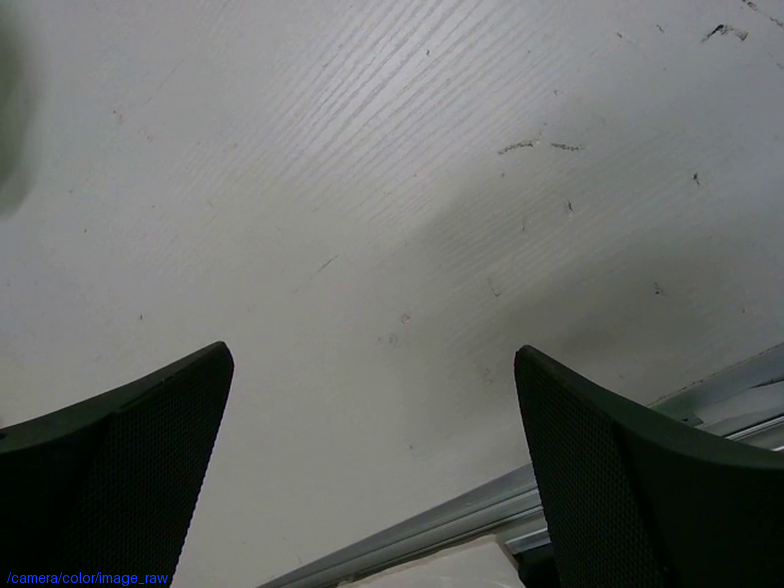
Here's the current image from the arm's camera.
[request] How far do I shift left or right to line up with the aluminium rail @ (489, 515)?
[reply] 6.4 cm right
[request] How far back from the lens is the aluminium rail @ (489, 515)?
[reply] ~28.3 cm
